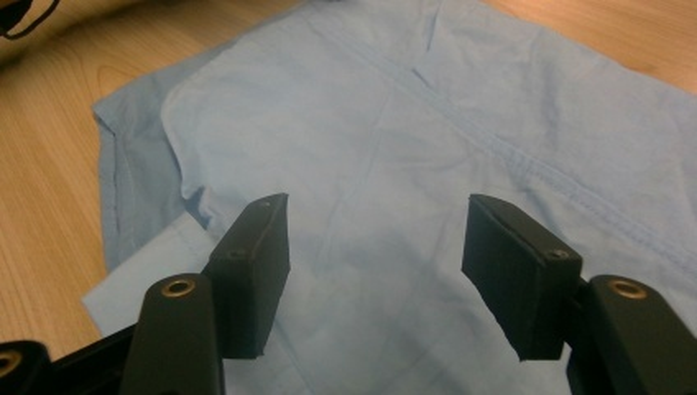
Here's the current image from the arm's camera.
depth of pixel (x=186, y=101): 6.8 in.
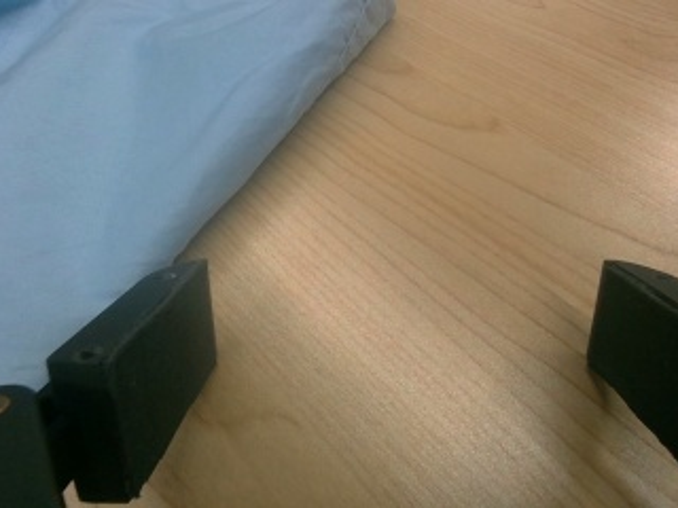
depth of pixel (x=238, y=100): 4.4 in.
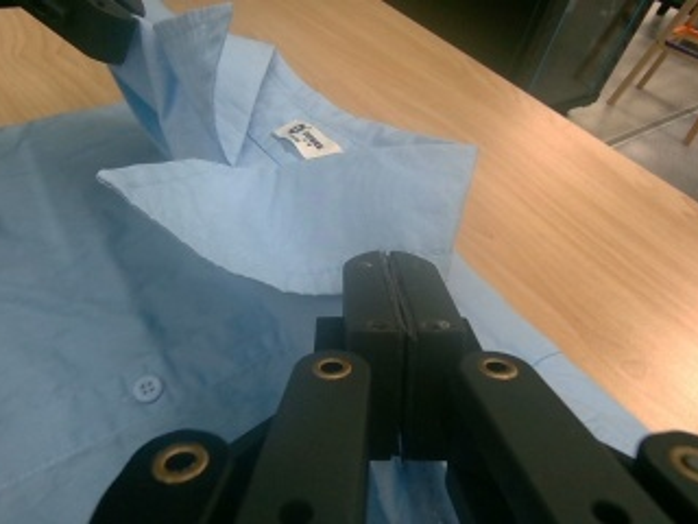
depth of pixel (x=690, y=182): 61.6 in.
